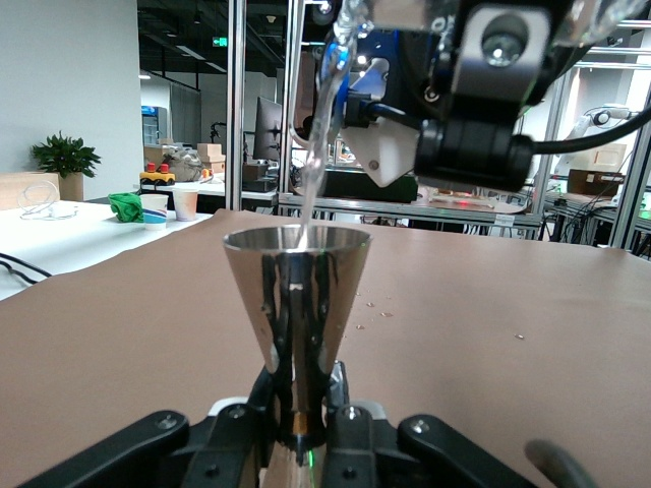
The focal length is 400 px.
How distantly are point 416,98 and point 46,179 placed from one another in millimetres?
1341

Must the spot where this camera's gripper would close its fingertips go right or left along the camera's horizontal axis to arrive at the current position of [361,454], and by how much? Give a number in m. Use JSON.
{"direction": "right", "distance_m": 0.018}

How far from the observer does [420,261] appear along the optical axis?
2.766 feet

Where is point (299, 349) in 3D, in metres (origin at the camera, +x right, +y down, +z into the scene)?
(-0.009, 0.030, 0.118)

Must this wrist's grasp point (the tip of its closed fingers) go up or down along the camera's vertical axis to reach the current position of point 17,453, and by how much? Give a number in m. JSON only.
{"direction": "down", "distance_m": 0.082}

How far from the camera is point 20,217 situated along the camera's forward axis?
102.3 cm

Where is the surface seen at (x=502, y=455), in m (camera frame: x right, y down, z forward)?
(0.136, 0.162, 0.304)

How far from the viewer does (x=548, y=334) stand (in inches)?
20.85

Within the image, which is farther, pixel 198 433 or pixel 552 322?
pixel 552 322

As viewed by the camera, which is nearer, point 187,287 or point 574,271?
point 187,287

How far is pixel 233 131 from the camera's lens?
1.18m

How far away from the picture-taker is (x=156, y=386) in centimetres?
35.9

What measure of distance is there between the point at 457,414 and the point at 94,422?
303mm

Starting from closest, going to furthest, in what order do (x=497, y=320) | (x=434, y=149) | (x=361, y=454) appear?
1. (x=361, y=454)
2. (x=434, y=149)
3. (x=497, y=320)

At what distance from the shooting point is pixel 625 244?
3.722 feet

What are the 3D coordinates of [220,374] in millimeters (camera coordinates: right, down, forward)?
(-106, 123, 384)

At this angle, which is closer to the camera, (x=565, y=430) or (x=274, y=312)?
(x=274, y=312)

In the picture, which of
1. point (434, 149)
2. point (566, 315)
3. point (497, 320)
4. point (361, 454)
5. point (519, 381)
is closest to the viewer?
point (361, 454)

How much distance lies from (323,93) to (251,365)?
0.30m

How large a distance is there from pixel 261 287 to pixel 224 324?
40.6cm

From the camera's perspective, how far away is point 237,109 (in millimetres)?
1165

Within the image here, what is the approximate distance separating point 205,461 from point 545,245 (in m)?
1.20

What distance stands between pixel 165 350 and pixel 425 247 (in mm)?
700

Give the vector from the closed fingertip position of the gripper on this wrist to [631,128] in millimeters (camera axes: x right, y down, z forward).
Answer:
(174, -127, 47)

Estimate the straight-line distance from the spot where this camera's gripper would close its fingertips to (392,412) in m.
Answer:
0.21

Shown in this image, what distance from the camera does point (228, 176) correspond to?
3.987ft

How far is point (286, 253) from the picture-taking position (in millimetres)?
104
